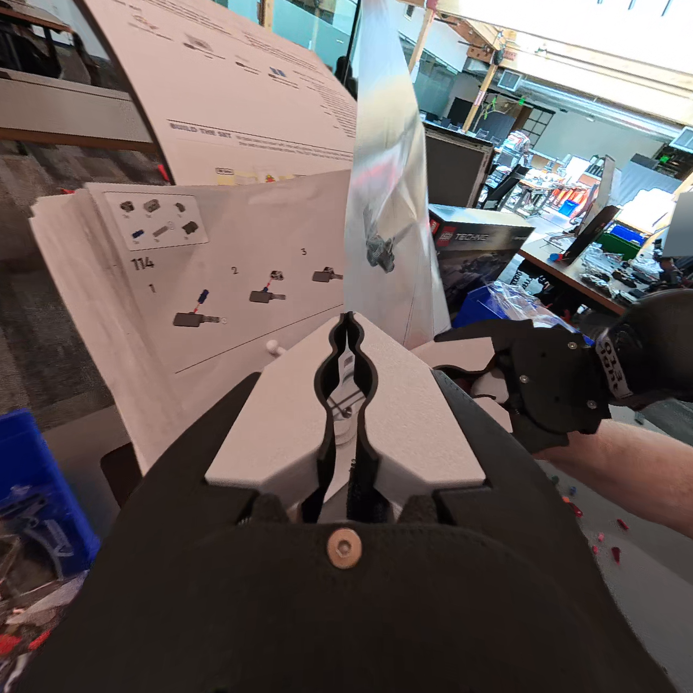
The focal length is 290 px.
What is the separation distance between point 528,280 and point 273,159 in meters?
2.357

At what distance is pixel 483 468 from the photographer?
66 mm

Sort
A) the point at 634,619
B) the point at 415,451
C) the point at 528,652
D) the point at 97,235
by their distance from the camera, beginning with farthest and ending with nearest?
the point at 634,619 > the point at 97,235 > the point at 415,451 > the point at 528,652

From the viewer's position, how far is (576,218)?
4676mm

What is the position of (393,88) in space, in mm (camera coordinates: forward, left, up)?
(130, -21, 116)

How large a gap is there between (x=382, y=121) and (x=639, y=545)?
0.706m

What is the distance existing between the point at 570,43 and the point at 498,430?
7372 mm

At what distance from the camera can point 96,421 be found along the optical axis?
1.188 ft

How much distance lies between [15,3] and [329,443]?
4.016m

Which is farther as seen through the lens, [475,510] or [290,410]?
[290,410]

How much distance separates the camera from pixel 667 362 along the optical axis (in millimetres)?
122

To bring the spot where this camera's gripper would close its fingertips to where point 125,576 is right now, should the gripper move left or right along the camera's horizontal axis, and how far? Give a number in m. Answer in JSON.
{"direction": "left", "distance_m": 0.038}

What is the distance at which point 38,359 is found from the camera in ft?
3.790

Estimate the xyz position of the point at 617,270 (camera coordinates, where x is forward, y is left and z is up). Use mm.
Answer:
(2000, -1866, 523)

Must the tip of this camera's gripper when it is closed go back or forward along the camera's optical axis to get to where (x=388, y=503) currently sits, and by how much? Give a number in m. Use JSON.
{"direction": "forward", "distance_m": 0.233}

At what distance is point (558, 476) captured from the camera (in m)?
0.520

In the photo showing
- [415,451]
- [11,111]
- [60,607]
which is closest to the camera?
[415,451]

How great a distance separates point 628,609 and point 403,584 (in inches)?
23.56

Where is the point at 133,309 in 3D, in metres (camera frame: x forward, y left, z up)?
(0.167, 0.122, 0.021)

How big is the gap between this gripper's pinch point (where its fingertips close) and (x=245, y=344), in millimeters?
95

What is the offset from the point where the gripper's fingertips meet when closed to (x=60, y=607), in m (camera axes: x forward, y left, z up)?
(0.049, 0.197, -0.196)

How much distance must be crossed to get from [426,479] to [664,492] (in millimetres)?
355

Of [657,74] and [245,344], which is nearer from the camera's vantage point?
[245,344]

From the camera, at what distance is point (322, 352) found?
10.5 centimetres

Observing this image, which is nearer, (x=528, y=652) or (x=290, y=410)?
(x=528, y=652)

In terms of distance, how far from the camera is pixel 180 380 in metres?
0.181

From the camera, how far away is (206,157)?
0.209m
